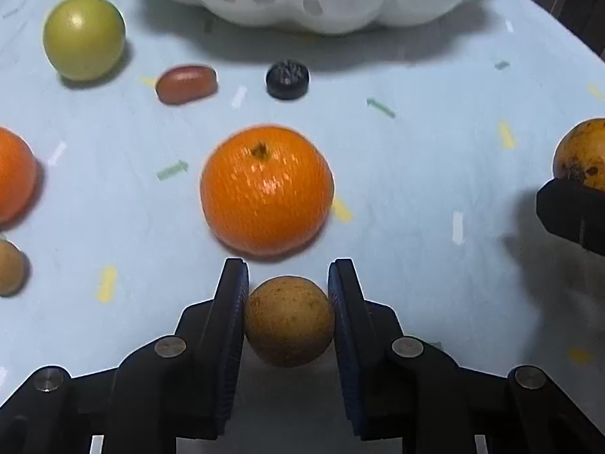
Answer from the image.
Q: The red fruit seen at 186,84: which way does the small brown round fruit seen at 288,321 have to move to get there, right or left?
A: left
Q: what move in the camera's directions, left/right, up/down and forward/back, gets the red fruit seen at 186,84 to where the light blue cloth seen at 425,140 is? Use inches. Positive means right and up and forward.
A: [5, -1, 0]
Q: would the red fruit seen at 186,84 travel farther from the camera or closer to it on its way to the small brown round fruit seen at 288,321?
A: closer
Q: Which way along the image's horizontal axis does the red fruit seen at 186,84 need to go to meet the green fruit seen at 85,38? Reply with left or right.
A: left
